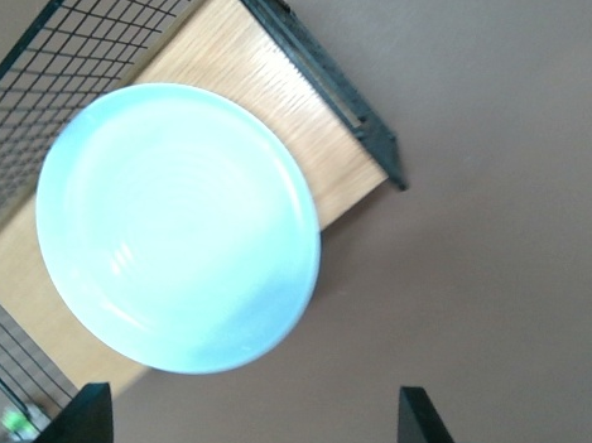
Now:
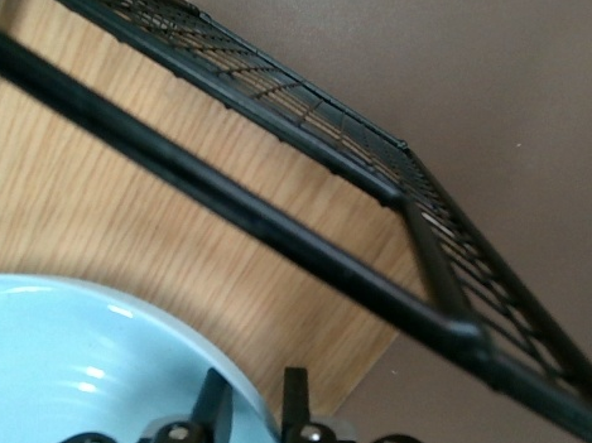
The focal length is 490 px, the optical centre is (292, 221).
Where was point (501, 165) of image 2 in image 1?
[453, 167]
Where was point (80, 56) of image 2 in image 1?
[237, 21]
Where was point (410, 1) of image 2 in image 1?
[425, 44]
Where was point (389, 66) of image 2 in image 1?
[400, 81]
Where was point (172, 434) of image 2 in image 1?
on the gripper
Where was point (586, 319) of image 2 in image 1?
[481, 289]
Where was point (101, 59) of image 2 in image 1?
[247, 26]
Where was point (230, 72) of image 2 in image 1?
[305, 51]
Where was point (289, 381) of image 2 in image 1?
on the gripper
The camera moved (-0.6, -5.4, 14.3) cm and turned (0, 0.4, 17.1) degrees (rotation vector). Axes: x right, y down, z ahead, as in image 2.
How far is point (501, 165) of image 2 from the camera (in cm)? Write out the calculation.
Match in image 1: (453, 167)
Lens distortion: small
Without the rotation = (453, 167) rotated by (0, -0.4, -17.1) degrees = (426, 123)
Shift in x = 426 - 501 = -75 px
Pixels from centre = 426 - 292 = 134 px
Depth = (focal length × move right - pixels from centre × move ahead) / shift = (490 × (-0.6) - 134 × 14.3) / (-75) = (-294 - 1916.2) / (-75) = -2210.2 / (-75) = 29.5 cm
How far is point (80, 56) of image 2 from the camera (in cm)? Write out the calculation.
Match in image 1: (237, 21)
Lens distortion: small
Without the rotation = (237, 21) rotated by (0, -0.4, -17.1) degrees = (177, 46)
Shift in x = 177 - 80 = 97 px
Pixels from centre = 177 - 292 = -115 px
Depth = (focal length × move right - pixels from centre × move ahead) / shift = (490 × (-0.6) - (-115) × 14.3) / 97 = (-294 - (-1644.5)) / 97 = 1350.5 / 97 = 13.9 cm
